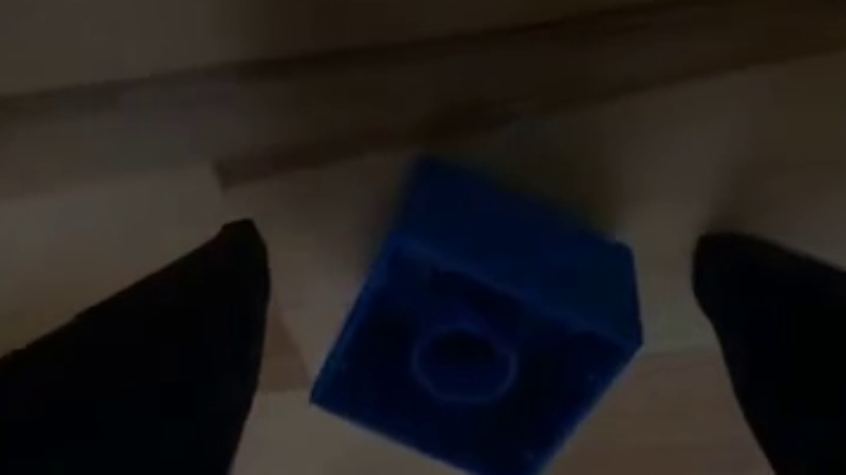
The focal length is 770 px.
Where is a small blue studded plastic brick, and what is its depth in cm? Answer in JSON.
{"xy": [490, 336], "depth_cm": 9.4}
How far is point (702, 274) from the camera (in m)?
0.108
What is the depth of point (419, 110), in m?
0.104
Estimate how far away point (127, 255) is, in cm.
12.5
